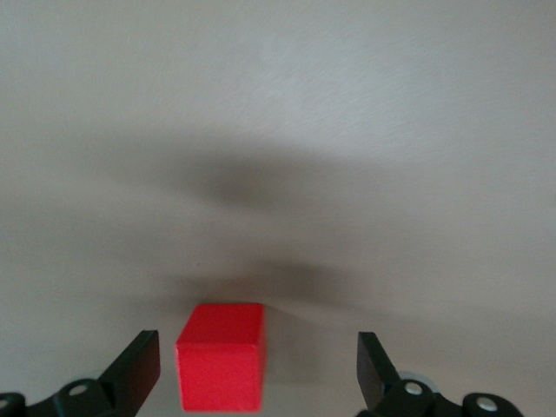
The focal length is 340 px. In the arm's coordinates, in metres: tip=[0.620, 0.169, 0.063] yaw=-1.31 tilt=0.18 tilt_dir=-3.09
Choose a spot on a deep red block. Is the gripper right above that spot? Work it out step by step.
Deep red block: at (221, 340)
Going straight down, the gripper lands at: (269, 274)
Error right in the picture ≈ -0.027 m
Error up in the picture ≈ -0.024 m
Picture right, in the arm's axes = (cos(yaw), sin(yaw)) = (cos(-1.31), sin(-1.31)) = (0.258, -0.966)
Picture up, in the arm's axes = (-sin(yaw), cos(yaw)) = (0.966, 0.258)
Move = error right × picture right + error up × picture up = -0.027 × (0.258, -0.966) + (-0.024) × (0.966, 0.258) = (-0.030, 0.020) m
Target = tip + move = (0.620, 0.169) + (-0.030, 0.020) = (0.590, 0.189) m
Length of the move = √((-0.030)² + 0.020²) = 0.036 m
Lined up (within 0.02 m)? 0.036 ≥ 0.02, so no
